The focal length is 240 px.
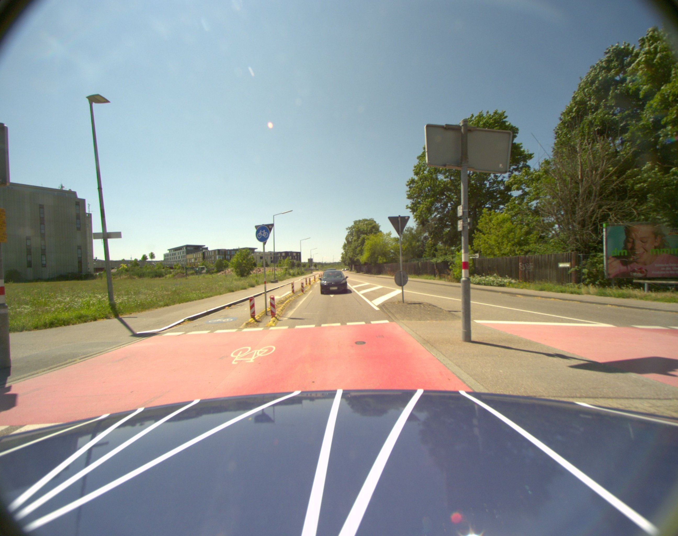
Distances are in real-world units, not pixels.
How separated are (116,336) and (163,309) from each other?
4.16 m

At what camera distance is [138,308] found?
9.88m

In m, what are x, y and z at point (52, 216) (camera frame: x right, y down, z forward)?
(-78.01, -14.70, 64.49)

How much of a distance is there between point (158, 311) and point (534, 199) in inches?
941

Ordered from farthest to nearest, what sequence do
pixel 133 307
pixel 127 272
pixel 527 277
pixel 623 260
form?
pixel 127 272 > pixel 527 277 > pixel 623 260 > pixel 133 307

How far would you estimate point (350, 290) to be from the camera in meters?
17.4

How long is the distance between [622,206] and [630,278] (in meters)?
3.88

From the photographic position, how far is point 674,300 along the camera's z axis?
8528mm

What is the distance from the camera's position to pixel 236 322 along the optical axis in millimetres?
8098

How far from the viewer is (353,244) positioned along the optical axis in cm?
5727

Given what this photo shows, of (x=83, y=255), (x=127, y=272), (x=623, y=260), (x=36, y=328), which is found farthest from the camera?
(x=83, y=255)

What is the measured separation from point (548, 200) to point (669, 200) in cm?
465

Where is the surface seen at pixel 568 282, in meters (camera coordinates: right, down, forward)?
(11.86, 0.61, 12.41)

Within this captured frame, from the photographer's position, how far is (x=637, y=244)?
37.4 ft

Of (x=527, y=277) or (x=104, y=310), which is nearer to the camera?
(x=104, y=310)

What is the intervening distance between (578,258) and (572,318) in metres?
7.55

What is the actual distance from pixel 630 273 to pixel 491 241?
8560mm

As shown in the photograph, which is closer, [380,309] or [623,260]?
[380,309]

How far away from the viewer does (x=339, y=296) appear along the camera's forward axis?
1341 centimetres

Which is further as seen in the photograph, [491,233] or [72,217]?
[72,217]

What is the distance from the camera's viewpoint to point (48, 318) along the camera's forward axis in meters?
7.38

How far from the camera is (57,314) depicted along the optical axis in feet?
28.1

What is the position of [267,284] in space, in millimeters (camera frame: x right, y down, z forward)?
(-7826, 1482, 25696)
